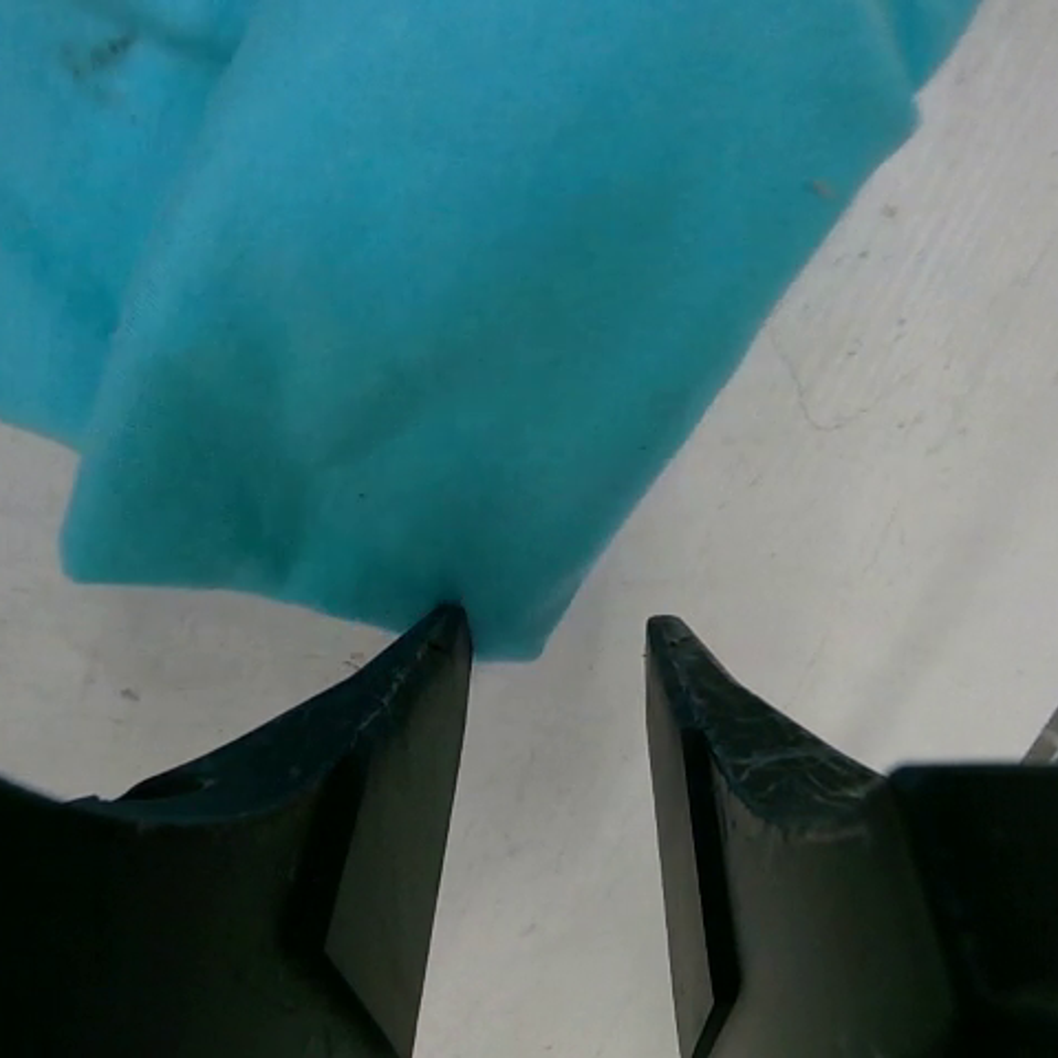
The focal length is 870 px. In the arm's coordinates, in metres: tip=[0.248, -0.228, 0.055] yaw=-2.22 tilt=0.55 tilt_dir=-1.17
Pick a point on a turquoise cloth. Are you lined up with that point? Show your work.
Turquoise cloth: pixel (373, 287)
Where the gripper would land: (514, 559)
Offset right in the picture ≈ -0.023 m
Offset up in the picture ≈ 0.055 m
Picture right, in the arm's axes = (cos(yaw), sin(yaw)) = (cos(-2.22), sin(-2.22)) = (-0.605, -0.797)
Picture up, in the arm's axes = (-sin(yaw), cos(yaw)) = (0.797, -0.605)
Move = offset right × picture right + offset up × picture up = -0.023 × (-0.605, -0.797) + 0.055 × (0.797, -0.605) = (0.058, -0.015) m
Goal = tip + move = (0.248, -0.228) + (0.058, -0.015) = (0.306, -0.243) m
Distance to move = √(0.058² + (-0.015)²) = 0.060 m
Lined up (within 0.02 m)? 0.060 ≥ 0.02, so no
